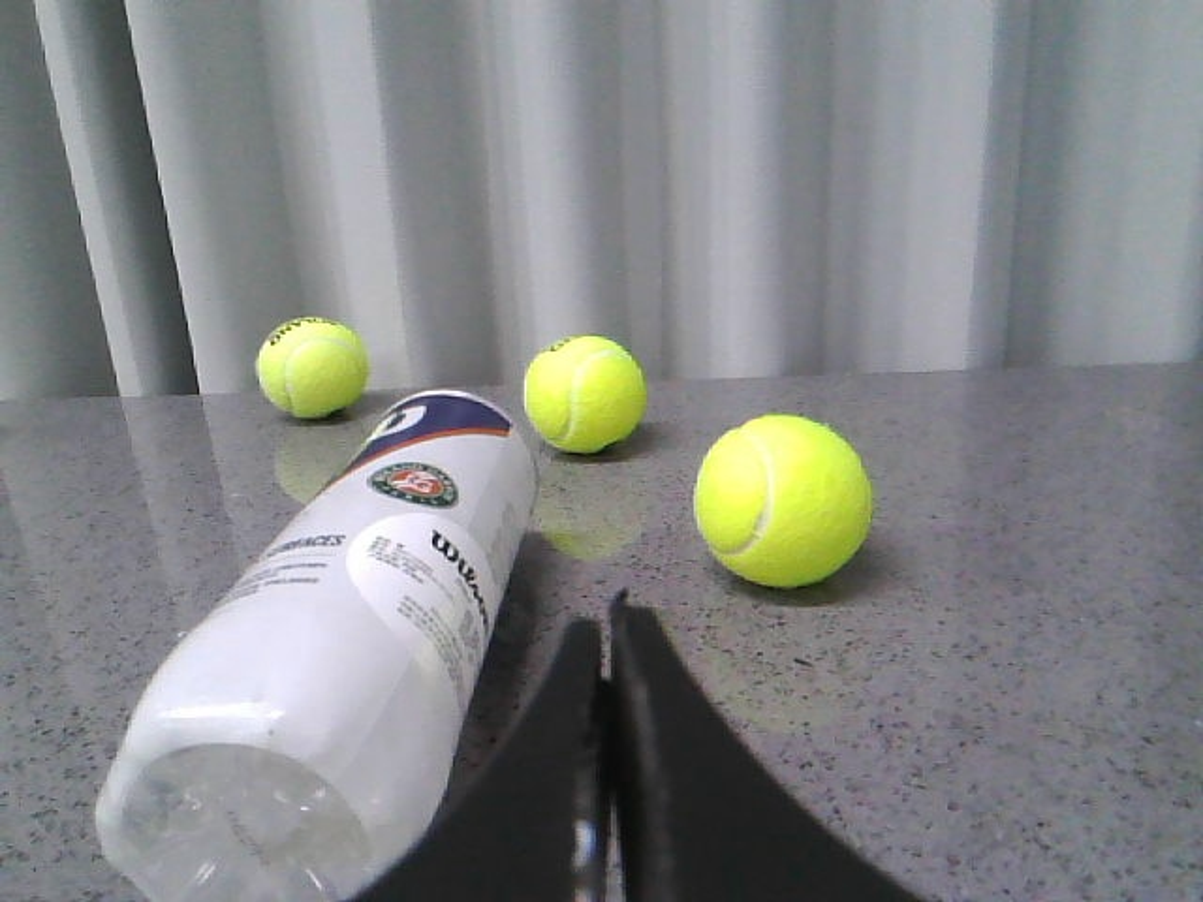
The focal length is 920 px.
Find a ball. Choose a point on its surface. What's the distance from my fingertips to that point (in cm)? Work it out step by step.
Where the fingertips would meet: at (619, 683), depth ≈ 11.7 cm
Ball: at (784, 500), depth ≈ 32.9 cm
Forward = object depth − fingertip depth = 32.9 − 11.7 = 21.2 cm
Right of the fingertips ≈ 6.4 cm
Down from the fingertips ≈ -0.7 cm
Total distance = √(forward² + right² + down²) = √(21.2² + 6.4² + (-0.7)²) = 22.2 cm
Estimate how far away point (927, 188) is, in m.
0.62
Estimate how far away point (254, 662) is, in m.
0.20
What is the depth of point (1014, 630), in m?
0.32
